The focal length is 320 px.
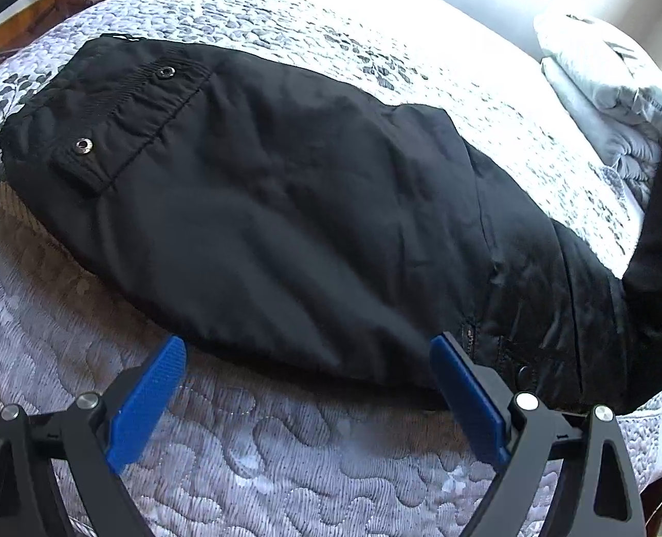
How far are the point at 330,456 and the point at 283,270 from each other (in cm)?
10.5

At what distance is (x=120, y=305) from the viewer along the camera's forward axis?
14.6 cm

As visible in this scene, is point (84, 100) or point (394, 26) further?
point (394, 26)

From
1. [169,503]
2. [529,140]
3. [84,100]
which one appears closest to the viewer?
[169,503]

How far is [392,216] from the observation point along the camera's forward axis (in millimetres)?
181

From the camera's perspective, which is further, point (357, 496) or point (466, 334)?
point (466, 334)

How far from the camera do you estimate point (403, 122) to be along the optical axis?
0.230m

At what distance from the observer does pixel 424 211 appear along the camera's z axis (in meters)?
0.187

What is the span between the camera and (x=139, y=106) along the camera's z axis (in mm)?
146

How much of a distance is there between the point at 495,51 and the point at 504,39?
1.306ft

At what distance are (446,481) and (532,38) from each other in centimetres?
227.5

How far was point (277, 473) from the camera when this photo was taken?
0.138 metres

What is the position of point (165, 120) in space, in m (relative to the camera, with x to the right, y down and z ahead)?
(-0.096, -0.086, 0.152)

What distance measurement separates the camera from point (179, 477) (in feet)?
0.390

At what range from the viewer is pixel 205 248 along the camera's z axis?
0.142 meters

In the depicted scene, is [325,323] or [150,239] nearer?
[150,239]

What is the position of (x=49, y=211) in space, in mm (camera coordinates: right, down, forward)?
(-136, -26, 106)

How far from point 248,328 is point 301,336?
0.025 metres

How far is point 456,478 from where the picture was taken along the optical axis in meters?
0.169

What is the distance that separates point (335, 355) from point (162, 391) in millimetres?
84

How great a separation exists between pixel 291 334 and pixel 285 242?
0.048 m

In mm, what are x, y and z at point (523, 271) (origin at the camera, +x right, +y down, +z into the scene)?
(151, 4, 216)

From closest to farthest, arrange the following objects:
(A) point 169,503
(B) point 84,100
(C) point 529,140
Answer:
(A) point 169,503 → (B) point 84,100 → (C) point 529,140
